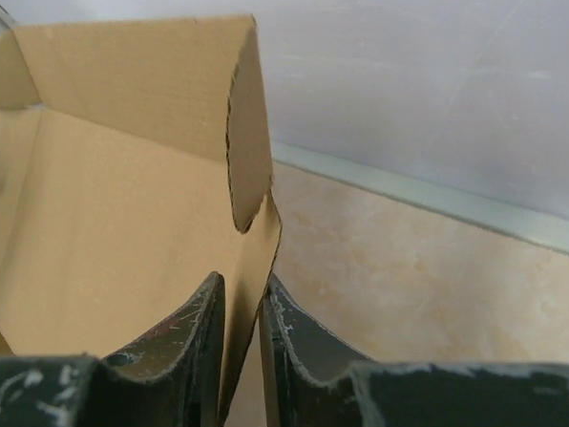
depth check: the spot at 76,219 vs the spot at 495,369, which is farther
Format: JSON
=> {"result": "spot at 76,219"}
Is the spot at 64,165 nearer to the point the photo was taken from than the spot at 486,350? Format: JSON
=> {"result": false}
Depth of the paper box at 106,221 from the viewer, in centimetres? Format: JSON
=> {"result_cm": 23}
